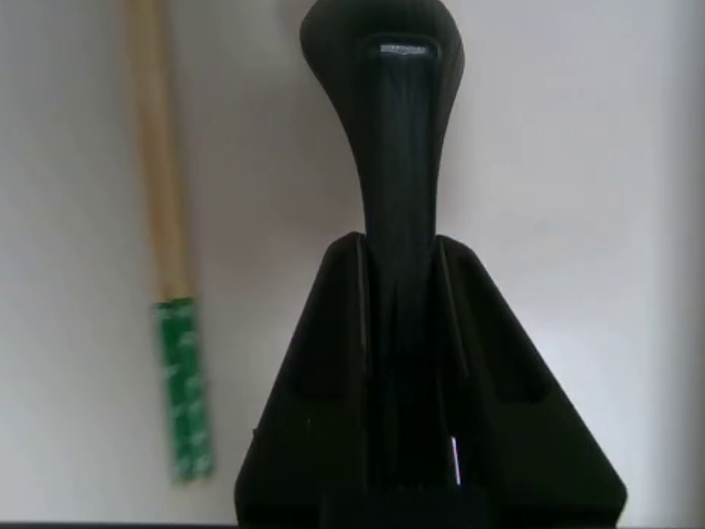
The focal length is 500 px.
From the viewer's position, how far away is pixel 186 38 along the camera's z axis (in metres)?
0.176

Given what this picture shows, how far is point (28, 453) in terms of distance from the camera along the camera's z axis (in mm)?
197

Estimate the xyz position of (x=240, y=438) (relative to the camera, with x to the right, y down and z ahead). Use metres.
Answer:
(-0.045, 0.071, 0.203)

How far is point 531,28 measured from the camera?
0.177m

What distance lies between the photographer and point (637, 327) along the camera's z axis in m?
0.197

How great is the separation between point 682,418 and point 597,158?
0.379 feet

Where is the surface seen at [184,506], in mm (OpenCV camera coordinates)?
(-69, 100, 204)

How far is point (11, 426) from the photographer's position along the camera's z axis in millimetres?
195

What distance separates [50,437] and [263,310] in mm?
98

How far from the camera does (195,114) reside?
180 mm

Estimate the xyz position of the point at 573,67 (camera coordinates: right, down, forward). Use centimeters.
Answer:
(8.2, -7.3, 18.0)

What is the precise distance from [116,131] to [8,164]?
4.0 cm

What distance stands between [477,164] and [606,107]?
5.3 centimetres

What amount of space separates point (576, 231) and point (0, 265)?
0.713ft

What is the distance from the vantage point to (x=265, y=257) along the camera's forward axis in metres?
0.190

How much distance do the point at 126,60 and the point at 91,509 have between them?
0.176 m

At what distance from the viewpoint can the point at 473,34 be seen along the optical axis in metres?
0.176

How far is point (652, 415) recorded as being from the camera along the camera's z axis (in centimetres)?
20.3
